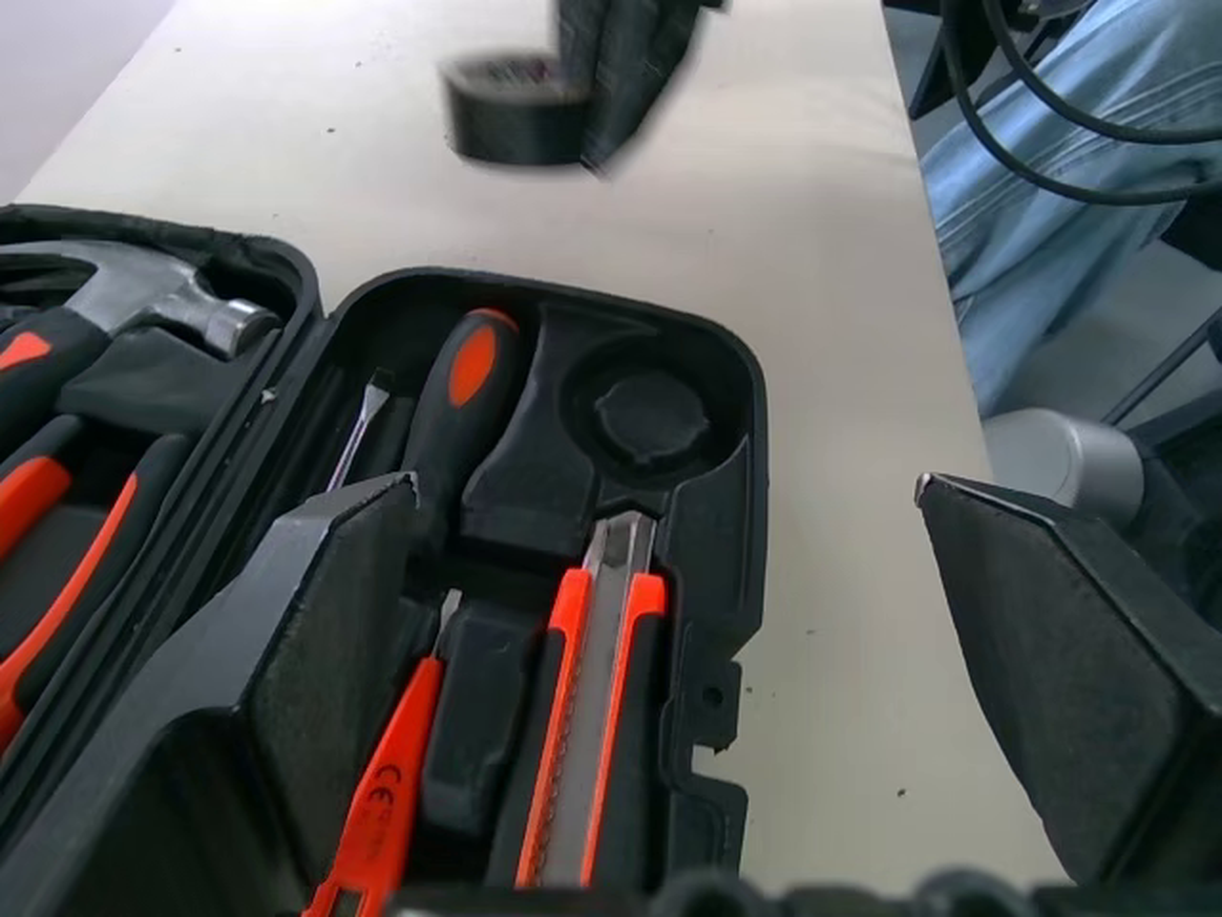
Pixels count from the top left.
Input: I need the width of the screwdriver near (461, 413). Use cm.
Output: approx. 2.4 cm
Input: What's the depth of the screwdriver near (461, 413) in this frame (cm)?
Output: approx. 21.7 cm
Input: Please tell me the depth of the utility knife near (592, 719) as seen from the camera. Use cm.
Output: approx. 17.4 cm
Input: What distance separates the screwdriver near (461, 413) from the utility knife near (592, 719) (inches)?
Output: approx. 3.7 in
